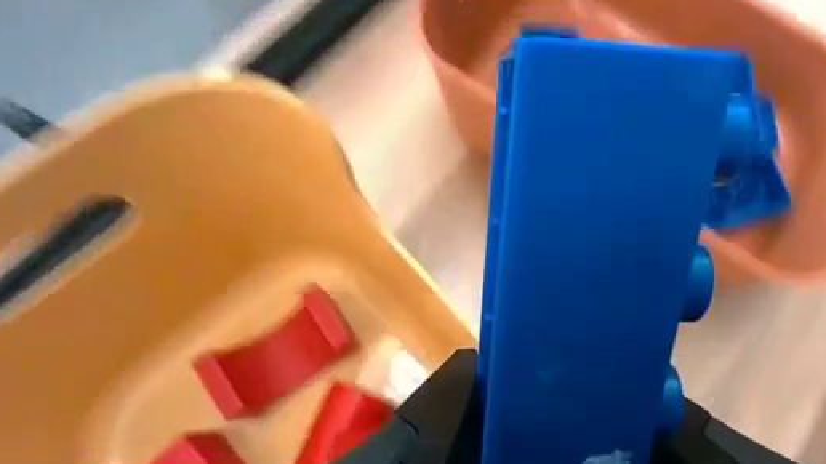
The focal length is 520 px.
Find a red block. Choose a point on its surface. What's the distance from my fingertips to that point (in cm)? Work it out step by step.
Where the fingertips would meet: at (536, 370), depth: about 11.0 cm
Red block: at (250, 373), depth: about 23.1 cm
Forward = object depth - fingertip depth = 23.1 - 11.0 = 12.1 cm
Right of the fingertips: about -11.6 cm
Down from the fingertips: about 2.3 cm
Distance = sqrt(forward^2 + right^2 + down^2) = sqrt(12.1^2 + (-11.6)^2 + 2.3^2) = 16.9 cm
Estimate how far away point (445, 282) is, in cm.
26.7
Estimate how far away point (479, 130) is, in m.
0.245
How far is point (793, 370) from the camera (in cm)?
26.6
